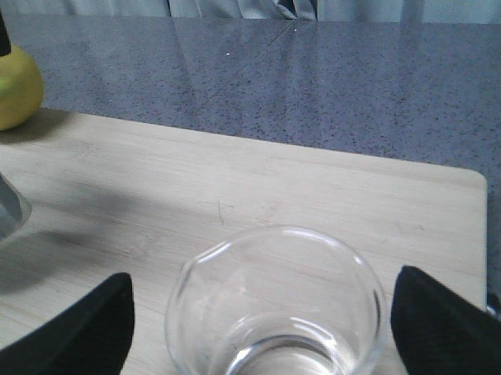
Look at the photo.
how far should the hand go to the side and up or down to be in front of the lemon
[1] right 16.5 centimetres, then up 4.4 centimetres [2] left 16.5 centimetres, then down 4.4 centimetres [3] left 16.5 centimetres, then up 4.4 centimetres [4] right 16.5 centimetres, then down 4.4 centimetres
-> [3]
How far should the end effector advance along its axis to be level with the wooden board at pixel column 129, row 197?
[1] 5.4 centimetres [2] 11.4 centimetres
-> [2]
is the wooden board left of the jaws
[1] No [2] Yes
-> [2]
